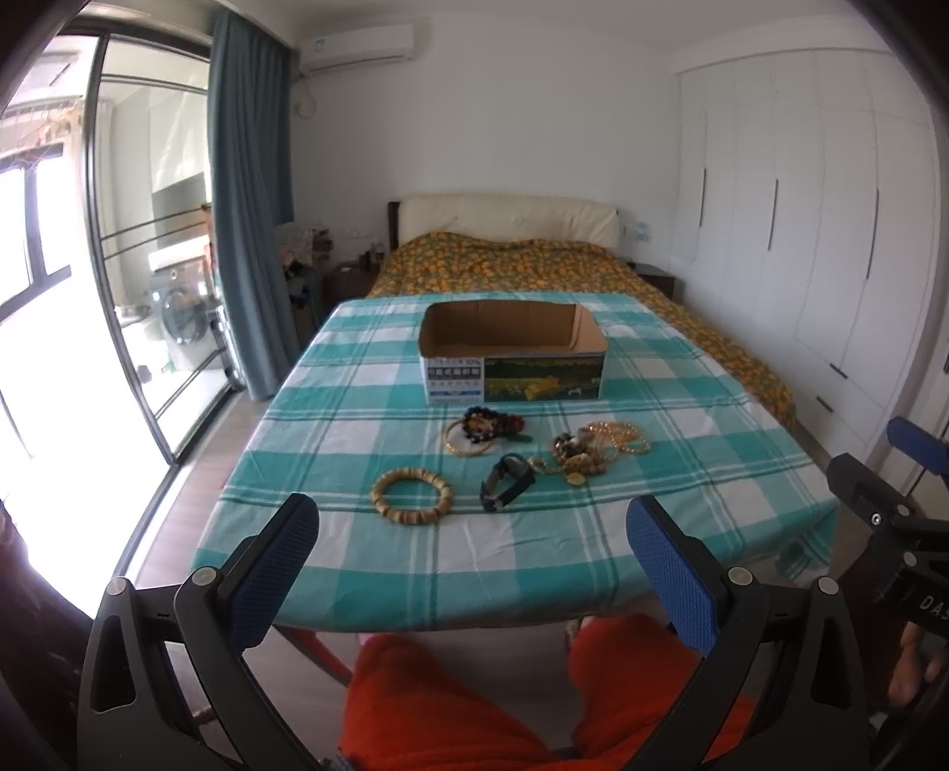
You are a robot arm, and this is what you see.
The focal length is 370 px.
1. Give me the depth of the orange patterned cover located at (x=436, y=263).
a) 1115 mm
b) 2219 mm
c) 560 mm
b
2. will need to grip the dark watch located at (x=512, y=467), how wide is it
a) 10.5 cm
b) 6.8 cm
b
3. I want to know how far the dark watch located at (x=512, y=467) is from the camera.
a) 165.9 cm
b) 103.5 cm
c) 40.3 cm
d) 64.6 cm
c
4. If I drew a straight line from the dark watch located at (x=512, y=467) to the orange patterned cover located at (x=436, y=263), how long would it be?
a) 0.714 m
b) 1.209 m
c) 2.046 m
c
